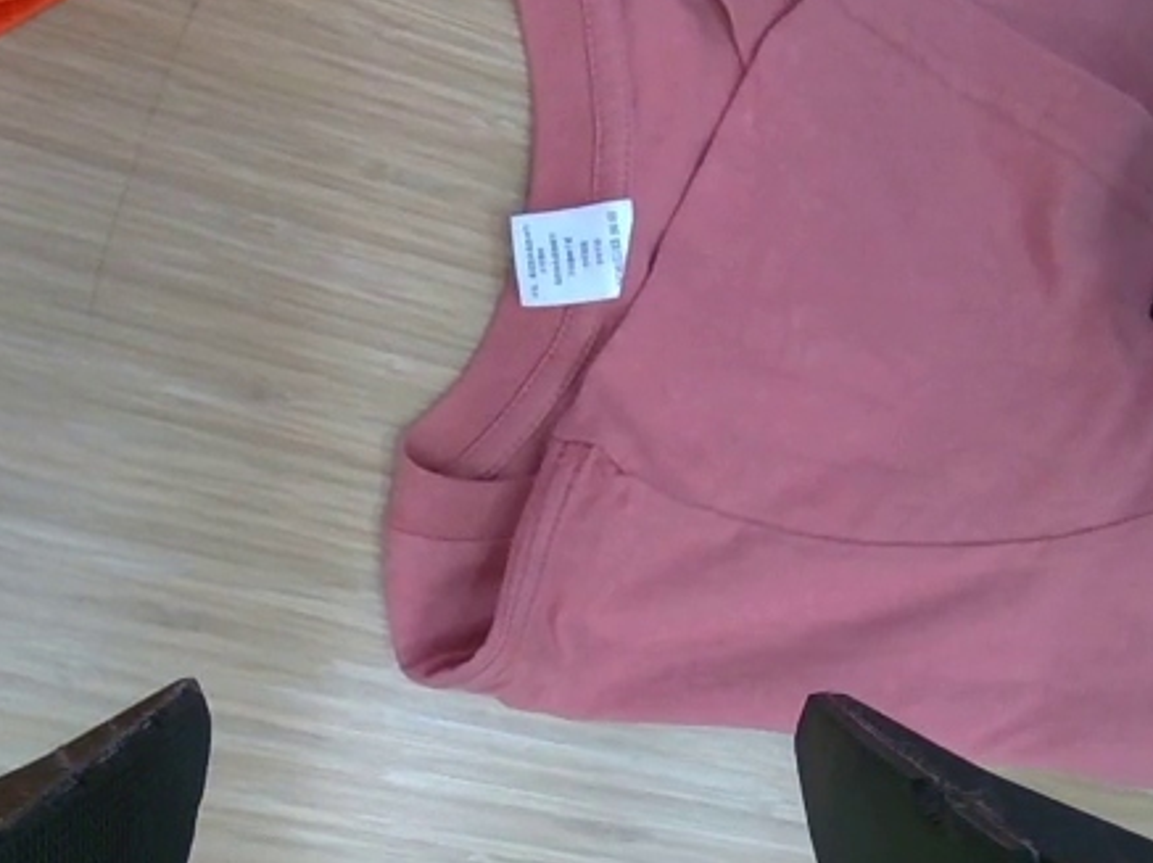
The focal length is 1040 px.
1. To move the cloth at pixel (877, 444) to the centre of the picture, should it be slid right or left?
left
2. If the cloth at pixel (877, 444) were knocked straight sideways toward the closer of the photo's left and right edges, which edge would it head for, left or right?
right
